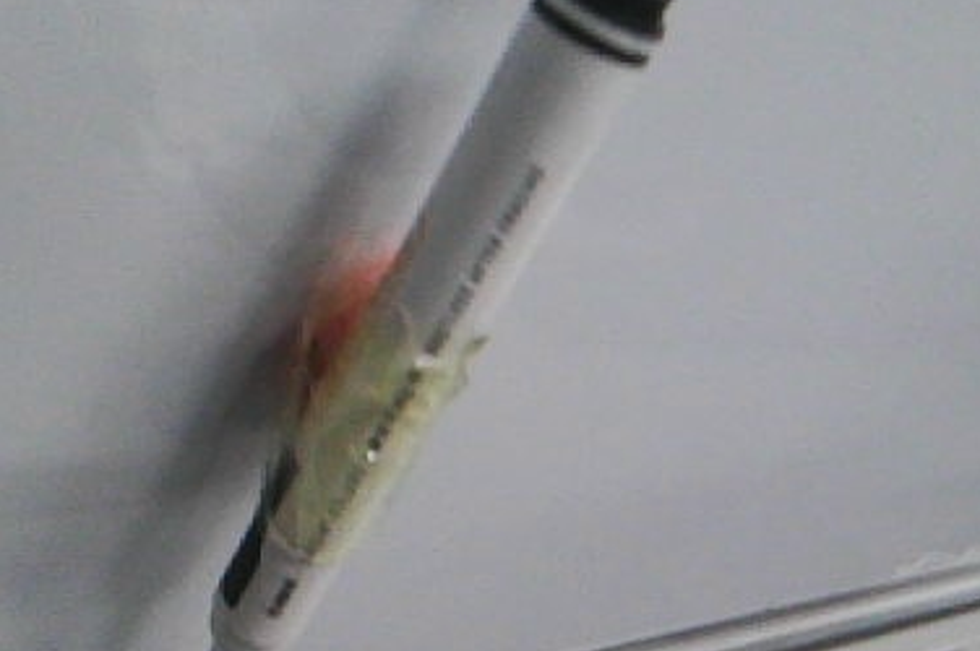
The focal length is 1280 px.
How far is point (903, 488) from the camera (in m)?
0.347
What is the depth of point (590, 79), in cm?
14.5
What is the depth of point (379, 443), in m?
0.170
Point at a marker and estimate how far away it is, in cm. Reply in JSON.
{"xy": [585, 37], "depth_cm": 14.2}
